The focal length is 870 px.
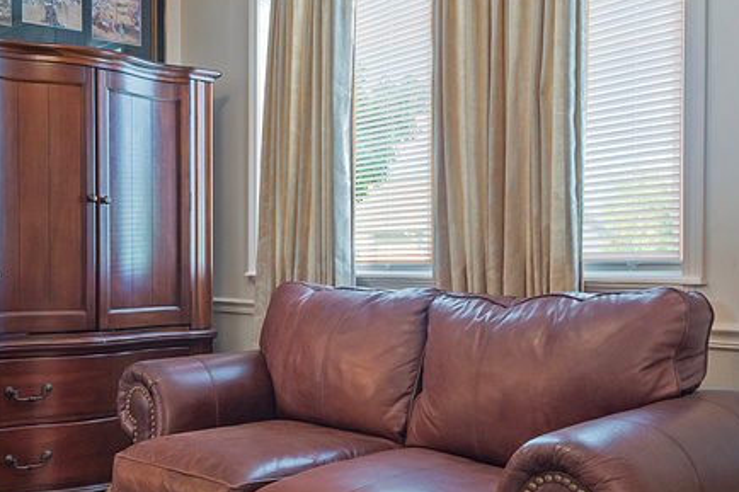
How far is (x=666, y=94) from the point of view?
249 cm

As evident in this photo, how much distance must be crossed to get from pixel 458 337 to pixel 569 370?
1.19ft

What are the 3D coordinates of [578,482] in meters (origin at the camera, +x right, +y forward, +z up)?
(0.33, 1.43, -0.38)

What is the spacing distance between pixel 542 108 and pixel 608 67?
24 cm

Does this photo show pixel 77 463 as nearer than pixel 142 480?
No

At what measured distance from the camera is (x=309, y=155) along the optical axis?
3.36 m

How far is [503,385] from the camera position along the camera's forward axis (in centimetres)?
216

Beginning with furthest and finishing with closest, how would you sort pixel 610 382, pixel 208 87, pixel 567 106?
pixel 208 87 → pixel 567 106 → pixel 610 382

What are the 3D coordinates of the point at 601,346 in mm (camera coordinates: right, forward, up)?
(512, 2022, -228)

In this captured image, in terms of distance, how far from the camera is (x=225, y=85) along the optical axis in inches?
159

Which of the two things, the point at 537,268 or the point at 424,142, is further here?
the point at 424,142

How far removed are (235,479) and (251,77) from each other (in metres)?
2.28

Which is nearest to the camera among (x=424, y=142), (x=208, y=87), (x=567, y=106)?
(x=567, y=106)

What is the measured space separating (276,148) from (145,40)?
1230 millimetres

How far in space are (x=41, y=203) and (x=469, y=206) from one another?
163 centimetres

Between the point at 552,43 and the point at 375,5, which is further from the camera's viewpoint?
the point at 375,5

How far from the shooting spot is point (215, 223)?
13.3 ft

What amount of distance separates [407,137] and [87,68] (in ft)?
4.22

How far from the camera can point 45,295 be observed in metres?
3.20

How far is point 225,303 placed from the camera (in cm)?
398

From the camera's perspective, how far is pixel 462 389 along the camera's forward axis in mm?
2250

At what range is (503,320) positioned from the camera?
89.5 inches

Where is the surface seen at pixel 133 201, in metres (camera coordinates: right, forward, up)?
(-0.97, 3.49, 0.18)
